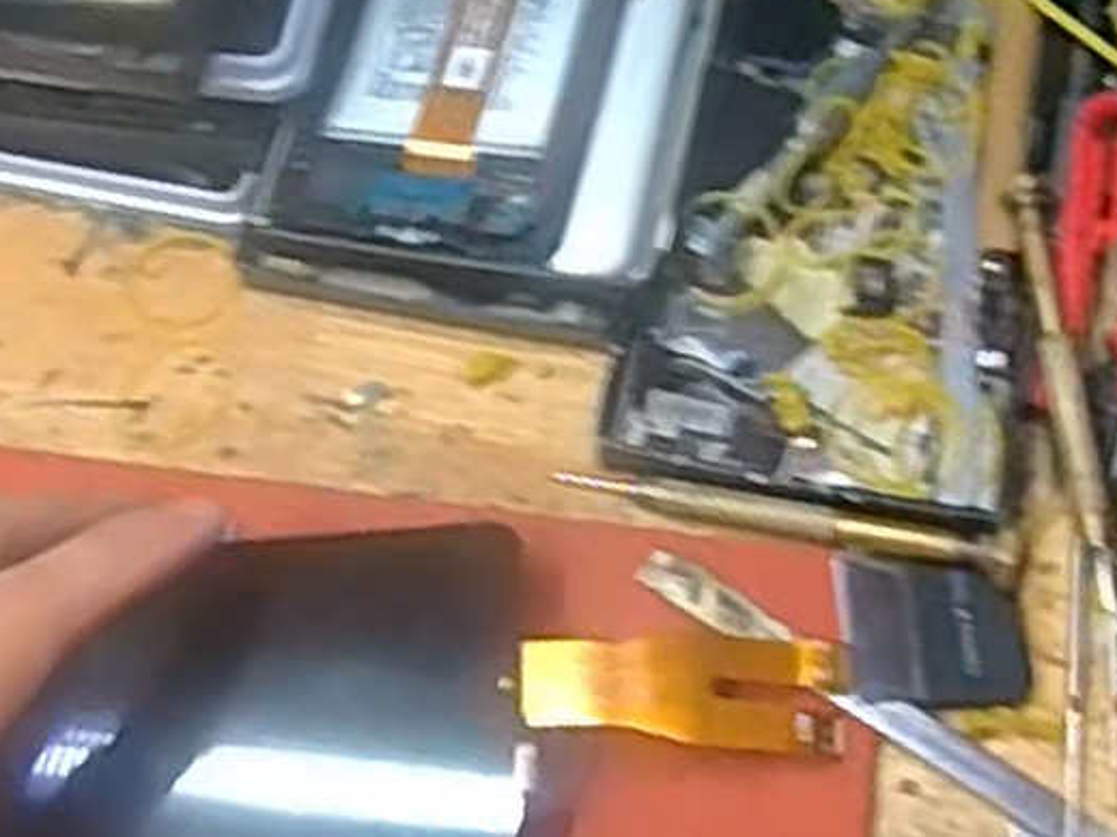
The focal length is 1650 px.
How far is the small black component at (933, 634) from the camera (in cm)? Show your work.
Opposite edges: (840, 634), (1025, 634)
Physical size ≈ 4.2 cm
Size in pixels = 1025 − 840 = 185 px
Distance from the camera = focal length × physical size ÷ size in pixels = 1650 × 4.2 ÷ 185 = 37.5 cm
